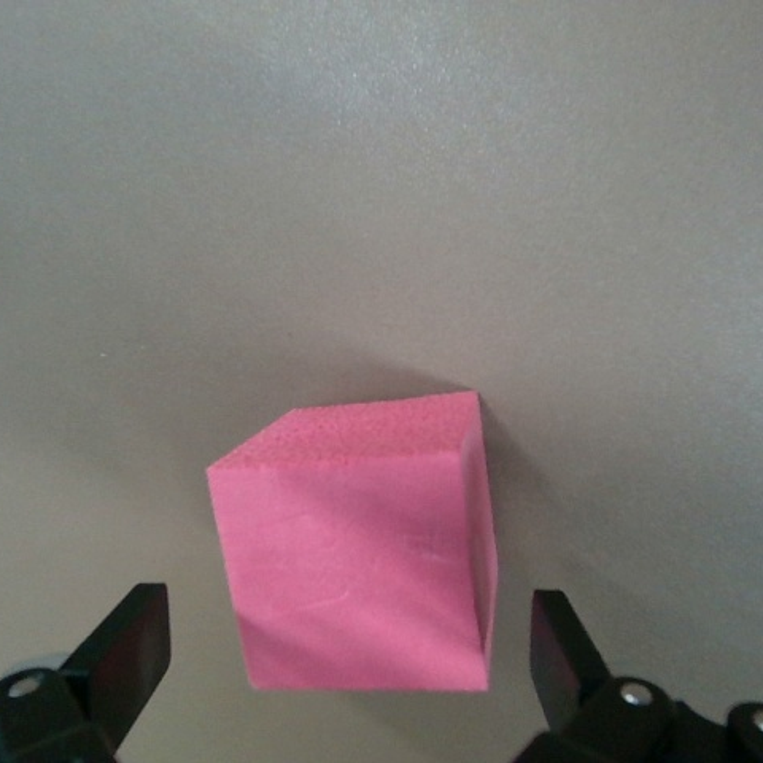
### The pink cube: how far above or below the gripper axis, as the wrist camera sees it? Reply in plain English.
In the eye-in-hand camera, the up/down gap between the gripper's aim and the pink cube is 3.4 cm up.

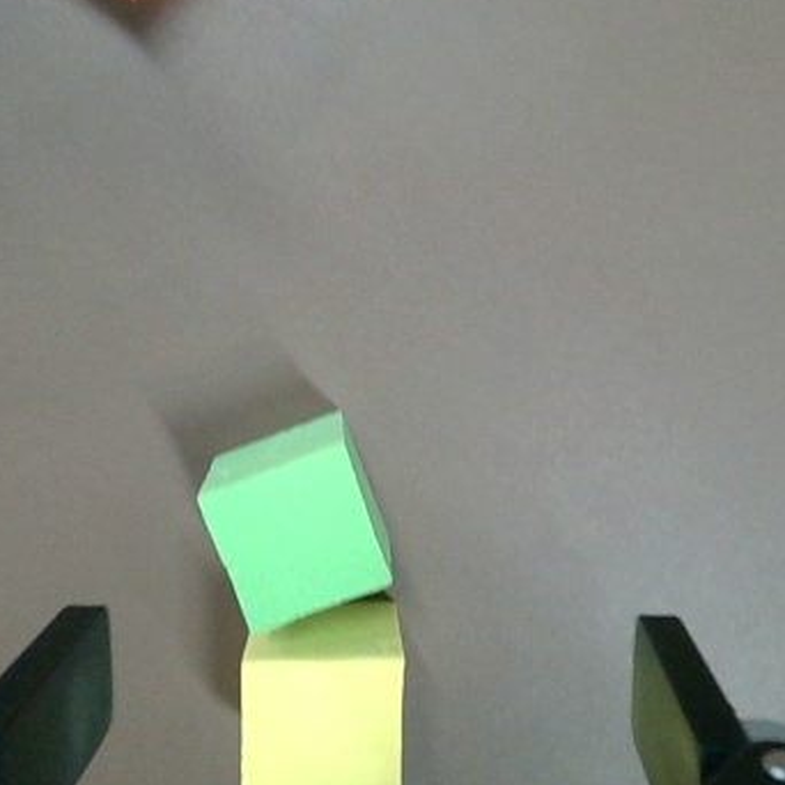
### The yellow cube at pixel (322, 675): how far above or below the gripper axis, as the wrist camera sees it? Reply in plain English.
In the eye-in-hand camera, the up/down gap between the gripper's aim and the yellow cube at pixel (322, 675) is 9.0 cm down.

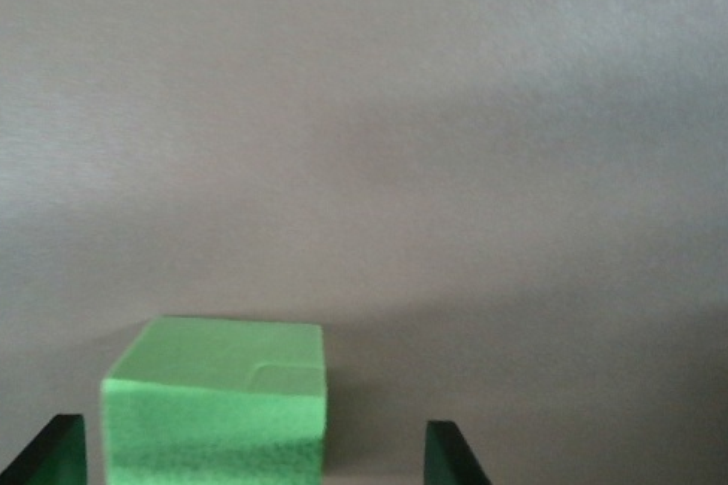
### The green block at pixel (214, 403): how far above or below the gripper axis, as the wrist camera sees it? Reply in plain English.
In the eye-in-hand camera, the up/down gap between the gripper's aim and the green block is 1.9 cm up.

